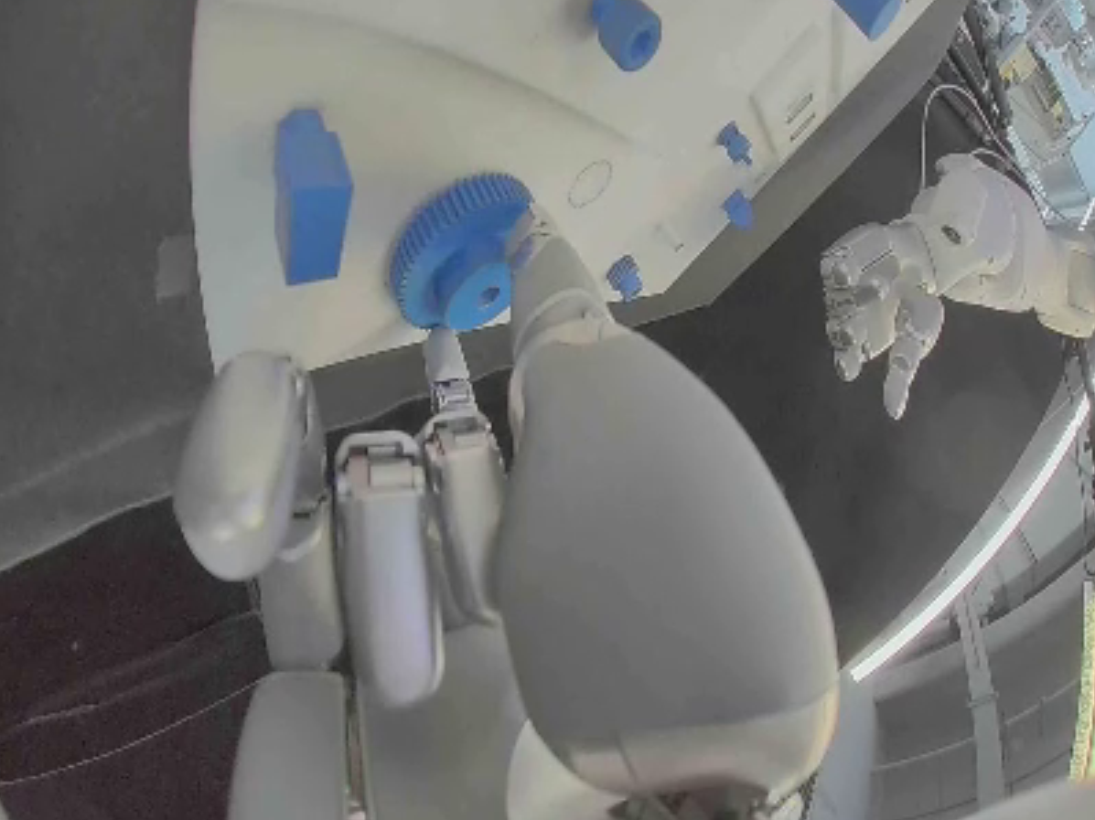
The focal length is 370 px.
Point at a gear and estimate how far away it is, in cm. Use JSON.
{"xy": [465, 253], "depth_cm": 11.5}
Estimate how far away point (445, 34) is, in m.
0.061
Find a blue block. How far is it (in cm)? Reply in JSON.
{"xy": [314, 187], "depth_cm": 5.4}
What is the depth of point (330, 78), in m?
0.060
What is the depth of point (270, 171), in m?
0.067
